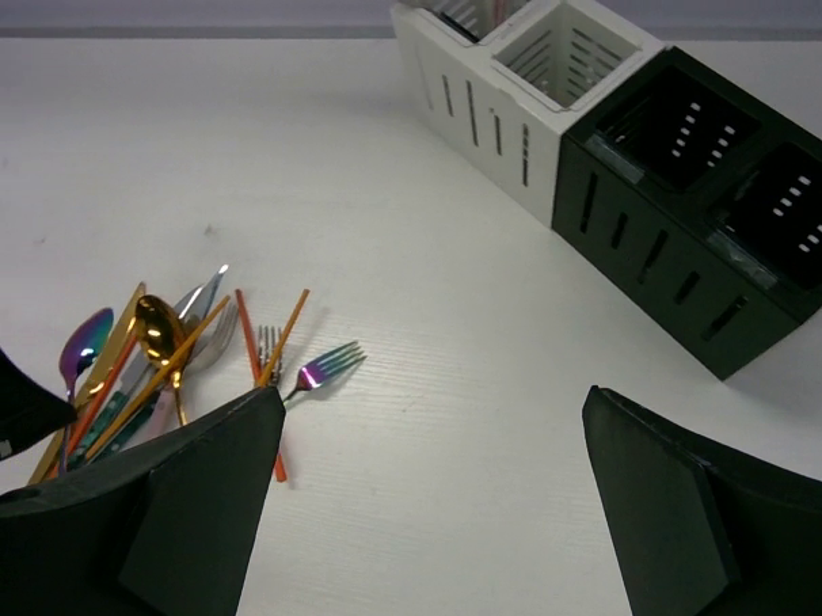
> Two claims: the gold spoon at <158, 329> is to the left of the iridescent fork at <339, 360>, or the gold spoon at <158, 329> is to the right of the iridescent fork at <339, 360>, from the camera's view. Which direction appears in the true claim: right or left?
left
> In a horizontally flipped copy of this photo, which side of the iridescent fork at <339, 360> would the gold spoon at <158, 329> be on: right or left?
right
